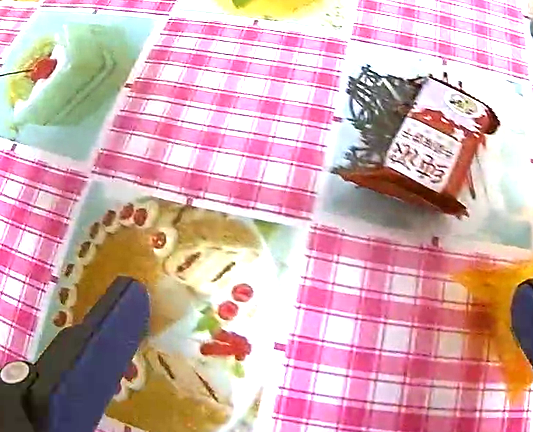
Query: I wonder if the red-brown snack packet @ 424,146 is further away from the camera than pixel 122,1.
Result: no
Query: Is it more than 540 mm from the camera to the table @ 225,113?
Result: no
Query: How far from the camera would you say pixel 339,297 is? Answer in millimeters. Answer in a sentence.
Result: That's 195 mm.
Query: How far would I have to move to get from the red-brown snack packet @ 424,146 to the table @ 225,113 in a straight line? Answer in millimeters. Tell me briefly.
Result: Around 110 mm.
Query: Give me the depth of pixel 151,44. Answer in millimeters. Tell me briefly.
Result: About 258 mm from the camera.
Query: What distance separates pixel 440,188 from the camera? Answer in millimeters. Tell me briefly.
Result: 186 mm or so.
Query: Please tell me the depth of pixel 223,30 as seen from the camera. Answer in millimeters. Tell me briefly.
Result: Estimated at 258 mm.
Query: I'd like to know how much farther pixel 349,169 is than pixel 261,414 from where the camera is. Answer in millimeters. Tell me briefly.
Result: 41 mm more distance.
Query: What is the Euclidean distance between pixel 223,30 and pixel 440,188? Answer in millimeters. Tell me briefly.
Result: roughly 169 mm
